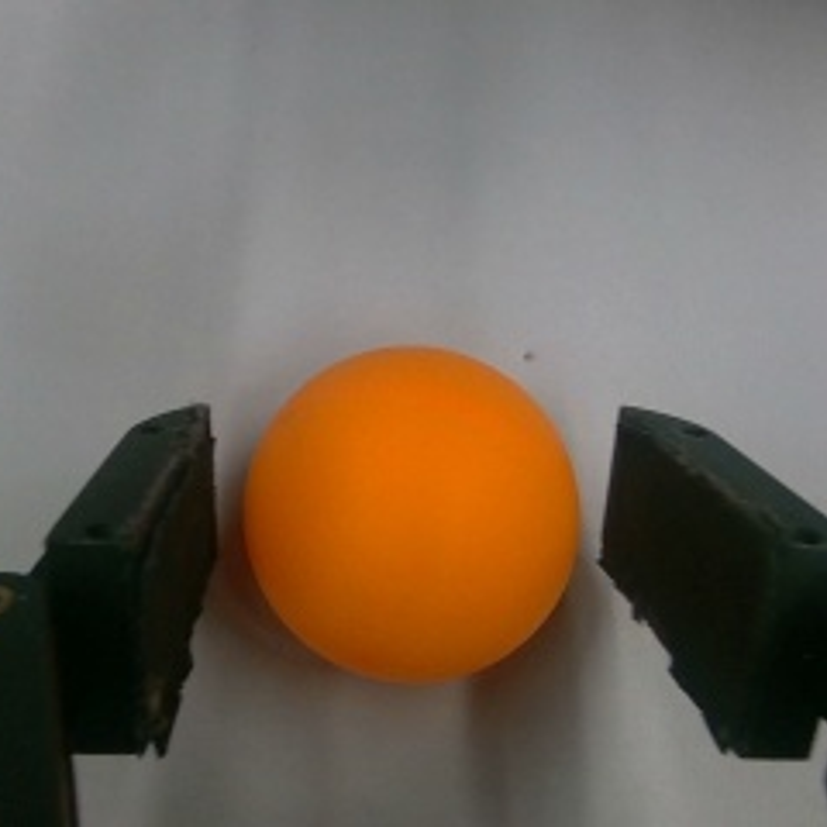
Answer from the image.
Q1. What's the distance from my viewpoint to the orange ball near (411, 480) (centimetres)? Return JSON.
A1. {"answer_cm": 8.0}

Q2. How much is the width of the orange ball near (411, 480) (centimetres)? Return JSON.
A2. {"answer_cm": 3.8}

